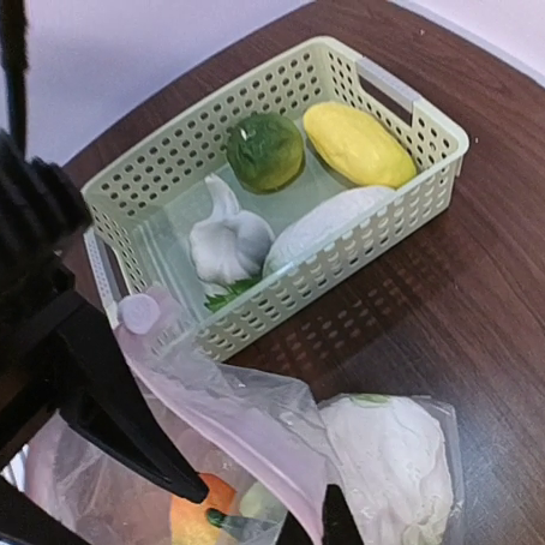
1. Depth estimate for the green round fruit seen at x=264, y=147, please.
about 34.5 cm
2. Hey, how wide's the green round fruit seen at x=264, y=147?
about 7.0 cm
